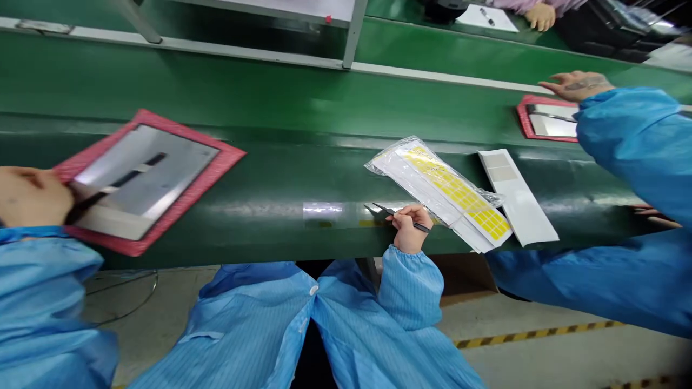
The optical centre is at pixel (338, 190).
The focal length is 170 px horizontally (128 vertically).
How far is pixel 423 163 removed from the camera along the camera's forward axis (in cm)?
38.3

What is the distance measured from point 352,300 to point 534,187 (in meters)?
0.588

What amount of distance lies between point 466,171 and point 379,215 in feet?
0.933

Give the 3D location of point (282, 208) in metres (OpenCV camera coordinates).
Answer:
(-0.109, 0.046, 0.330)

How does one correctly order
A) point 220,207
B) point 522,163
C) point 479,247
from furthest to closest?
1. point 522,163
2. point 479,247
3. point 220,207

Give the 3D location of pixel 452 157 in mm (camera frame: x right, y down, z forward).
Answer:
(290, -114, 426)

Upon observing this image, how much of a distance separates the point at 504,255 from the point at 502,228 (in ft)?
1.008

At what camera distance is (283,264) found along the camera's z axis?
1.201ft

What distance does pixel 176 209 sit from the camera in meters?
0.296

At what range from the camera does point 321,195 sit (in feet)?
1.131

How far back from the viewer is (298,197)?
33.5 centimetres

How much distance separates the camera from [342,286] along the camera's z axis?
0.377 m

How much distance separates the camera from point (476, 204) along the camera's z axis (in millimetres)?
380

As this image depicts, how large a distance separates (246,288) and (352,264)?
26.9 centimetres

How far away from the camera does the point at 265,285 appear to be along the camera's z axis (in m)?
0.349

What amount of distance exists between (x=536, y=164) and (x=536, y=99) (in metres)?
0.279

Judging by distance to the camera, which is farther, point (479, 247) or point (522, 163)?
point (522, 163)

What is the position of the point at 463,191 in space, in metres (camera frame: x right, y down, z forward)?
(0.287, 0.003, 0.383)

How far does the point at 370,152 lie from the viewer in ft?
1.271

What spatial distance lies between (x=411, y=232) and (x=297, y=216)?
0.692 feet

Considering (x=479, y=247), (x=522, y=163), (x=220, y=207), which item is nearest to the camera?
(x=220, y=207)

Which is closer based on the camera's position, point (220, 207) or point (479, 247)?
point (220, 207)
